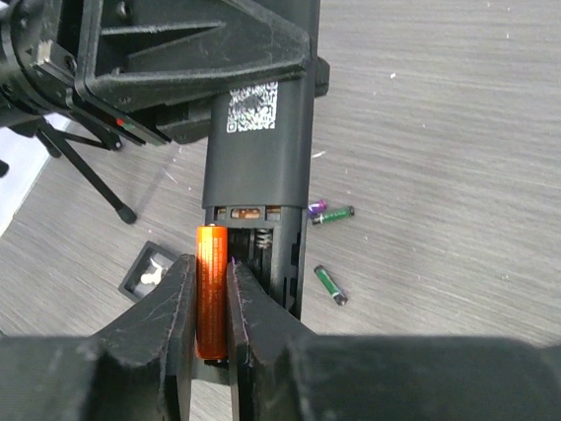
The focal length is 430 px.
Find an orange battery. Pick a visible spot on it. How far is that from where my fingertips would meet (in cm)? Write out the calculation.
Where the fingertips would meet: at (211, 269), depth ≈ 14.9 cm
Orange battery: at (210, 330), depth ≈ 12.9 cm
Forward = object depth − fingertip depth = 12.9 − 14.9 = -2.0 cm
Right of the fingertips ≈ 0.0 cm
Down from the fingertips ≈ 1.6 cm
Straight-line distance = √(forward² + right² + down²) = √((-2.0)² + 0.0² + 1.6²) = 2.6 cm
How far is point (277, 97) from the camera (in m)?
0.147
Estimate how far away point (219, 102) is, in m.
0.158
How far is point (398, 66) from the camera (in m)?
0.473
